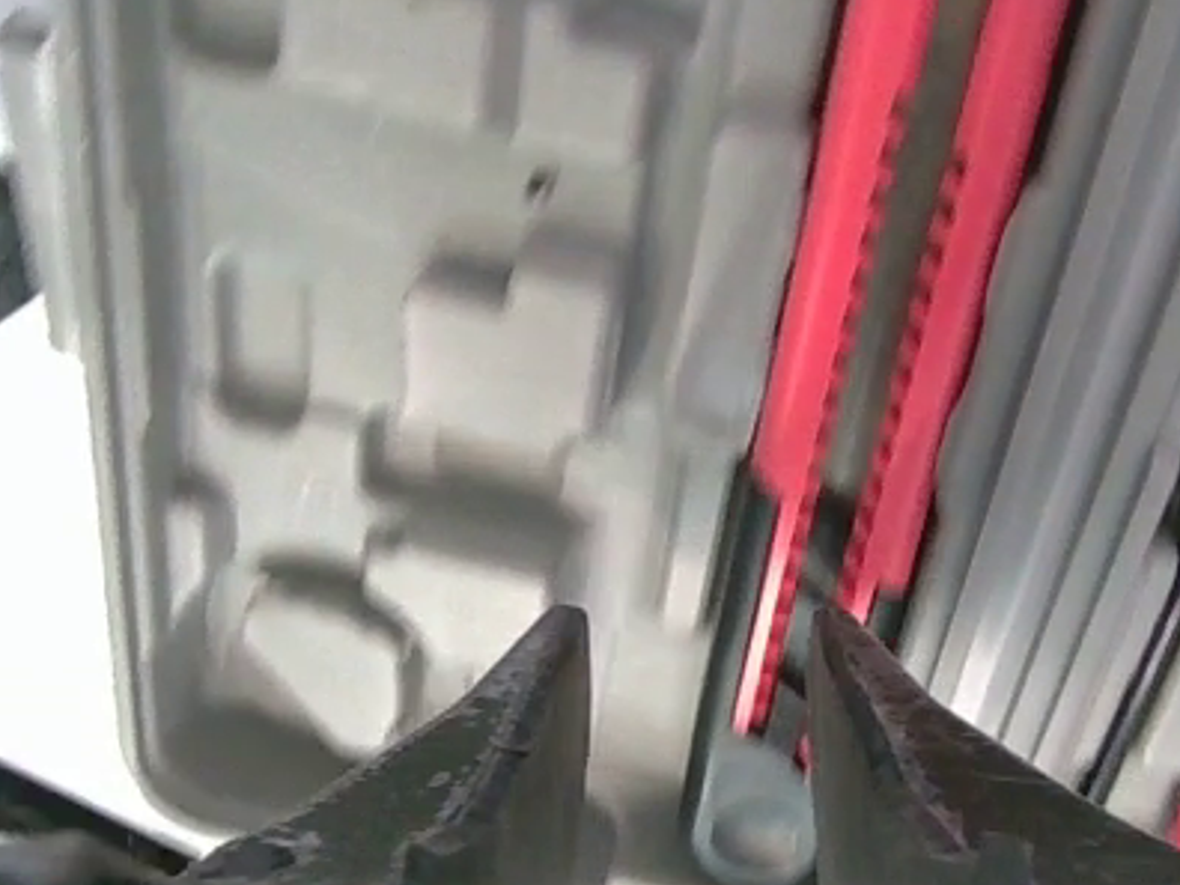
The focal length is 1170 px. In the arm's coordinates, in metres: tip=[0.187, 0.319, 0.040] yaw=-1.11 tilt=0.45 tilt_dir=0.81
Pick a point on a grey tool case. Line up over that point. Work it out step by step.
Grey tool case: at (412, 99)
Spot straight below the gripper: (714, 561)
Offset right in the image ≈ -0.036 m
Offset up in the image ≈ 0.062 m
Image right, in the arm's axes = (cos(yaw), sin(yaw)) = (cos(-1.11), sin(-1.11)) = (0.445, -0.896)
Image up, in the arm's axes = (-sin(yaw), cos(yaw)) = (0.896, 0.445)
Move = offset right · image right + offset up · image up = -0.036 · (0.445, -0.896) + 0.062 · (0.896, 0.445) = (0.040, 0.060) m
New position = tip + move = (0.187, 0.319) + (0.040, 0.060) = (0.227, 0.379) m
Length of the move = √(0.040² + 0.060²) = 0.072 m
Already lined up (within 0.02 m)? 0.072 ≥ 0.02, so no
